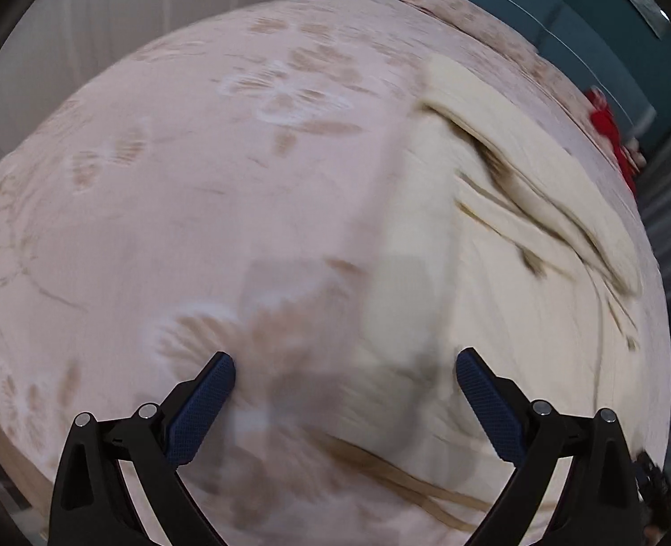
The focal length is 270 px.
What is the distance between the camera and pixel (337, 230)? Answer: Approximately 15.3 centimeters.
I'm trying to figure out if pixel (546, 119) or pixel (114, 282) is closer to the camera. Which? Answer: Pixel (114, 282).
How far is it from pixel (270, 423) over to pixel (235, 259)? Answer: Approximately 7.8 centimeters.
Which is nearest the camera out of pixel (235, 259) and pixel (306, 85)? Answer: Pixel (235, 259).
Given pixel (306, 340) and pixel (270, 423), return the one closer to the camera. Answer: Pixel (270, 423).
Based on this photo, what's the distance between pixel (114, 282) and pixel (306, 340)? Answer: Approximately 10.3 centimeters.
